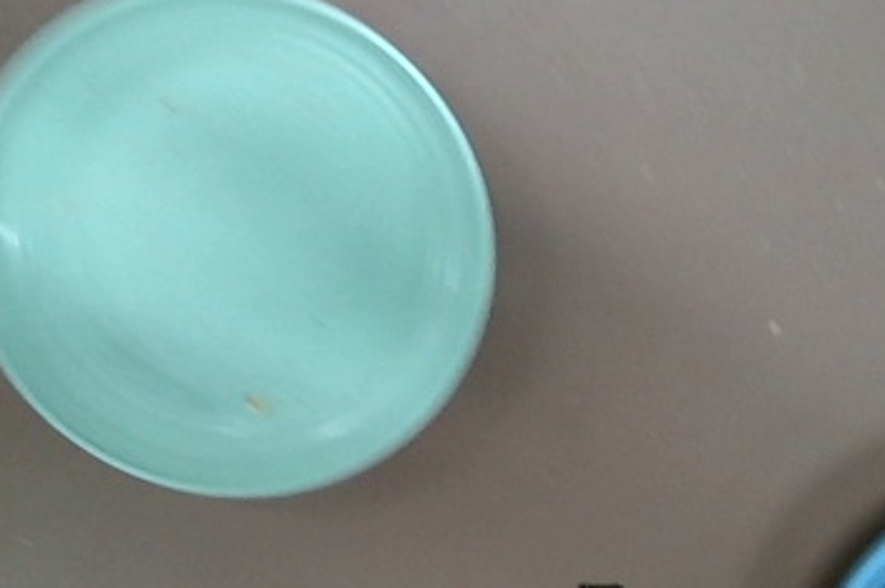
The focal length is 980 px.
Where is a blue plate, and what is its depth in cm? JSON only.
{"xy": [225, 237], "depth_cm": 38.0}
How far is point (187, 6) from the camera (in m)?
0.349
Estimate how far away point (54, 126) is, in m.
0.366
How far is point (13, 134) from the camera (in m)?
0.363
